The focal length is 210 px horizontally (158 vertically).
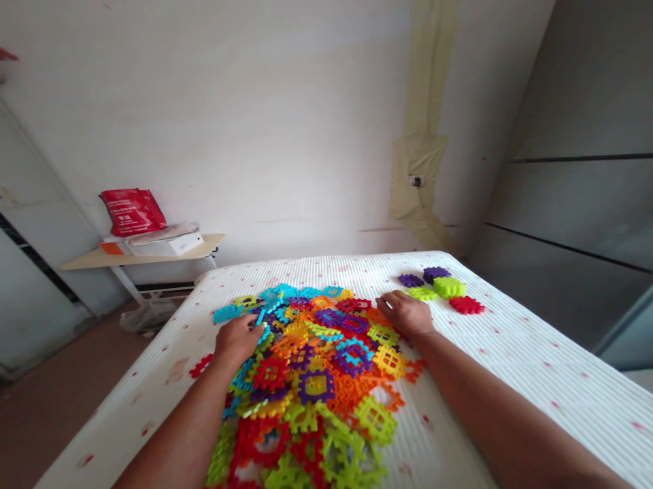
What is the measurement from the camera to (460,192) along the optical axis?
4.320 feet

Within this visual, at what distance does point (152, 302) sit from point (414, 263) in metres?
1.40

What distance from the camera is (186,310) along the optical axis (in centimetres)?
53.6

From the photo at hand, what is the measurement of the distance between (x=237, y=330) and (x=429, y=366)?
0.32m

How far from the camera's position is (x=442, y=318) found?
0.48 meters

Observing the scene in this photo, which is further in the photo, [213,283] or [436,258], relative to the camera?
[436,258]

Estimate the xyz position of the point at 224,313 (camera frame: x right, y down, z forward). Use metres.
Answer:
(-0.253, 0.228, 0.514)

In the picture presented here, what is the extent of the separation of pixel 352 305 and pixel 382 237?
3.593 feet

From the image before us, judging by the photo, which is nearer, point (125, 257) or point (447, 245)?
point (125, 257)

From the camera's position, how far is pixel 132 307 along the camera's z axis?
4.687 feet

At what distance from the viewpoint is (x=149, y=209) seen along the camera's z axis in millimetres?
1195

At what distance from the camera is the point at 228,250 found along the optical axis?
5.058 ft

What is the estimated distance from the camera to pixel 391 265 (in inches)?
27.75

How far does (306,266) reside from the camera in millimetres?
722

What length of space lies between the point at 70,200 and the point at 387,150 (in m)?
1.98

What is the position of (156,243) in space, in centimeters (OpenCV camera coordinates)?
(-86.5, -0.9, 102.0)

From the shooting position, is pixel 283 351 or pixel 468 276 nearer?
pixel 283 351

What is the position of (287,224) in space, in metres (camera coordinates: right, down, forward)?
(-0.279, -0.189, 1.498)

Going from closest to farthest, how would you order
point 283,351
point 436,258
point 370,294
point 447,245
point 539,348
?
point 283,351, point 539,348, point 370,294, point 436,258, point 447,245

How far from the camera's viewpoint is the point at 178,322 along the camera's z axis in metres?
0.50

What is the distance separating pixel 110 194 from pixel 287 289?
129.2 centimetres

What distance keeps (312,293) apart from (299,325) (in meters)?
0.15

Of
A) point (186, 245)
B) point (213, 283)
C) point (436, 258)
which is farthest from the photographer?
point (186, 245)
